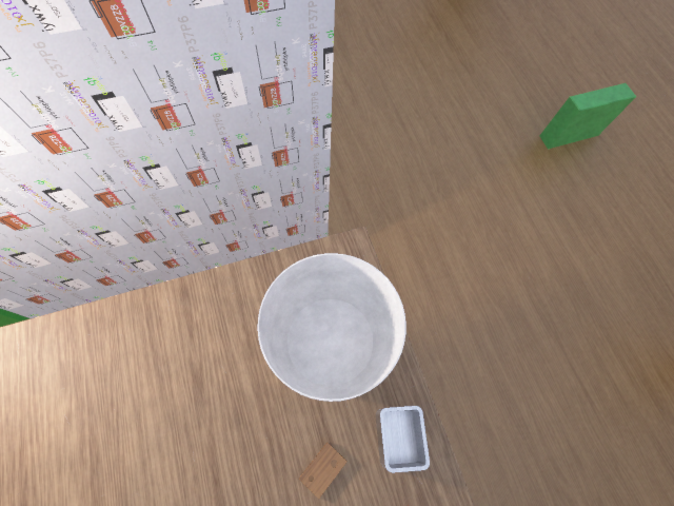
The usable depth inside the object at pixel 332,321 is 16.4 centimetres.
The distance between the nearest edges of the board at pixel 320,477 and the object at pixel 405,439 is 5.9 centimetres.
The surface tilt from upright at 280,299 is 9 degrees.
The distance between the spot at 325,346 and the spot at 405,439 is 22.2 centimetres.
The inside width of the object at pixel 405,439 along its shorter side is 6.2 centimetres.
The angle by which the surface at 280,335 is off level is 69 degrees.
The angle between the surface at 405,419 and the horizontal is 0 degrees.
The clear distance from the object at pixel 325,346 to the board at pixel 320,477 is 8.4 centimetres.
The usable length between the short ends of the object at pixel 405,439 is 8.7 centimetres.
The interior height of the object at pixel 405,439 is 5.9 centimetres.
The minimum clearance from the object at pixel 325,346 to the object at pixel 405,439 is 4.6 centimetres.
